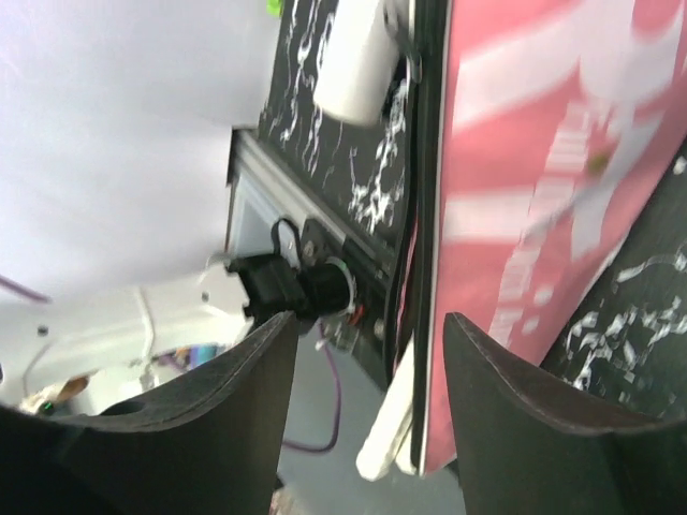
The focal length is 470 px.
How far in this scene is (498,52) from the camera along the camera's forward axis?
159 millimetres

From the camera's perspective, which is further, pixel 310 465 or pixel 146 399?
pixel 310 465

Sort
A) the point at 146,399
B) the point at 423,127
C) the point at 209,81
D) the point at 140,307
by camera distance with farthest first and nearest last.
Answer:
the point at 209,81, the point at 140,307, the point at 423,127, the point at 146,399

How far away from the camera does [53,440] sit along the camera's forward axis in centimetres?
4.3

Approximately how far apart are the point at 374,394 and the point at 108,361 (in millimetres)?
290

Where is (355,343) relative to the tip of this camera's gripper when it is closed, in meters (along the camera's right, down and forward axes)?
(0.007, 0.083, 0.411)

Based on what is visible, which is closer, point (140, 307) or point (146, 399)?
point (146, 399)

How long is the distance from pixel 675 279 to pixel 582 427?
0.907 ft

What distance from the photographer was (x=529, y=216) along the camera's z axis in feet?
0.702

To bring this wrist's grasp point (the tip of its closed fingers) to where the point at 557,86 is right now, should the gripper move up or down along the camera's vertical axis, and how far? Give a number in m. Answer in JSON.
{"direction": "up", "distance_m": 0.087}

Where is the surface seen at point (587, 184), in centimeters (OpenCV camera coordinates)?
(11.5, -3.5, 21.1)

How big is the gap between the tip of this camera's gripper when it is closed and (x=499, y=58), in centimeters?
10.4

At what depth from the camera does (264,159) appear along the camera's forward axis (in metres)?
0.667

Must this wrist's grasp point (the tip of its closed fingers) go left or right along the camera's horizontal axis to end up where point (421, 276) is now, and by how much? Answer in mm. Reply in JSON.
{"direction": "right", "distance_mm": 30}

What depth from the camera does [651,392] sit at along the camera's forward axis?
292 mm

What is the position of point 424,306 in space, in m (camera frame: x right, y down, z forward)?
(0.042, 0.025, 0.237)

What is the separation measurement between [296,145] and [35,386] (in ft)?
1.234

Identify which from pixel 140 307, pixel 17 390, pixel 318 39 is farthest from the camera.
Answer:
pixel 318 39

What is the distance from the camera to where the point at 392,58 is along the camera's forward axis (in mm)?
404

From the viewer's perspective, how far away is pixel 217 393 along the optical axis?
0.275 feet

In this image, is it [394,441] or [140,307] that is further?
[140,307]

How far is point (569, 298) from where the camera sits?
0.286m

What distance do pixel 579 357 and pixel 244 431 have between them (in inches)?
12.21

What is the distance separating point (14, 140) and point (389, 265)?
1.506 feet

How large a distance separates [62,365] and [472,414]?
13.89 inches

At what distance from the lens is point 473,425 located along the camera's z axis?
0.333 ft

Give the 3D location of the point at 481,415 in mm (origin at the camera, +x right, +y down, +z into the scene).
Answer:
(29, 33, 94)
